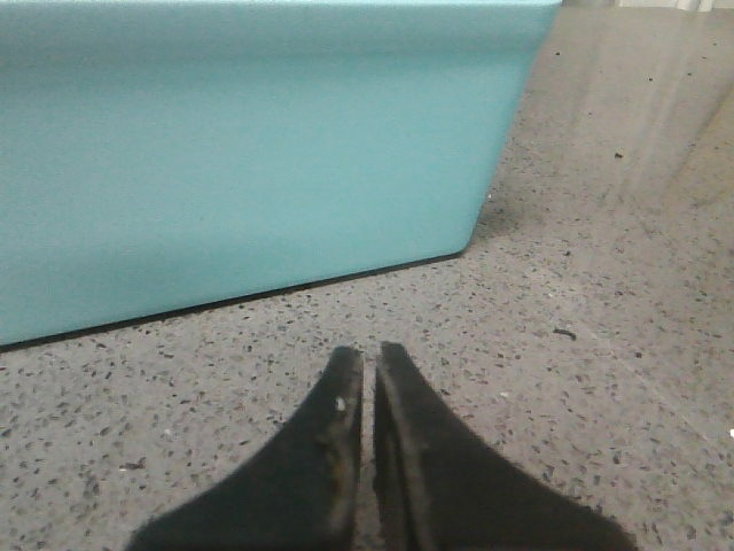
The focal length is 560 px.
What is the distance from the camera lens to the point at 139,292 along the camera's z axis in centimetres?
17.7

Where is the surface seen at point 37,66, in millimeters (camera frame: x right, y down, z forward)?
(-74, -42, 128)

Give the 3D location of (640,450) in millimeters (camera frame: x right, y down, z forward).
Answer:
(80, 58, 168)

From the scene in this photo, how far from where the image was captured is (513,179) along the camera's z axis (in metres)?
0.31

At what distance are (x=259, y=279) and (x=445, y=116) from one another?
8.3 centimetres

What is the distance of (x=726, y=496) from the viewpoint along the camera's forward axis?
15.8 centimetres

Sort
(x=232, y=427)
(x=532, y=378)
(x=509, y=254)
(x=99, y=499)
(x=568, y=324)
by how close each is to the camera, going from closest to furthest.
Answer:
(x=99, y=499)
(x=232, y=427)
(x=532, y=378)
(x=568, y=324)
(x=509, y=254)

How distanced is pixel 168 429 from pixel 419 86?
0.12 meters

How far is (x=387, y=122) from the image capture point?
0.582 feet

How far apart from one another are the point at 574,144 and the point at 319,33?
255 mm

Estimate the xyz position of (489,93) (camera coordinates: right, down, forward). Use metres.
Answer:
(0.040, -0.053, 0.188)

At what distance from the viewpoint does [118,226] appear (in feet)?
0.52

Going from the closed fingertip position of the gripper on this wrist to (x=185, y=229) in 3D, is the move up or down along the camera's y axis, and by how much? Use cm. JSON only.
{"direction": "up", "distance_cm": 4.0}

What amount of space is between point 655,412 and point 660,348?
0.111 ft

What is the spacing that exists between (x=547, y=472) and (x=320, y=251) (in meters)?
0.10

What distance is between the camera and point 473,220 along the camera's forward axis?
23.0 cm

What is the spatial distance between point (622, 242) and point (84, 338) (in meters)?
0.23

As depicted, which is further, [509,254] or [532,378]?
[509,254]

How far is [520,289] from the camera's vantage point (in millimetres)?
226

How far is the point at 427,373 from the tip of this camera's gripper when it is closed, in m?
0.07

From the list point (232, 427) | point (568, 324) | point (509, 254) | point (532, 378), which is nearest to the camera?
point (232, 427)

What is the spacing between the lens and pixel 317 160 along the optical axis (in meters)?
0.17

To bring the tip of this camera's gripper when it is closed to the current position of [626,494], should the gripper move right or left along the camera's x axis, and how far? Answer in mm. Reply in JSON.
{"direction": "right", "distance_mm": 71}

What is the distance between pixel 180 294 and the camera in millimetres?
185

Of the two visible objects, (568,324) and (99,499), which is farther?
(568,324)

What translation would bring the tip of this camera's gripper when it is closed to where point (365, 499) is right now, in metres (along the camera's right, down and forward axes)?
(0.000, 0.030, 0.029)

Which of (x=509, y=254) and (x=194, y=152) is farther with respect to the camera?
(x=509, y=254)
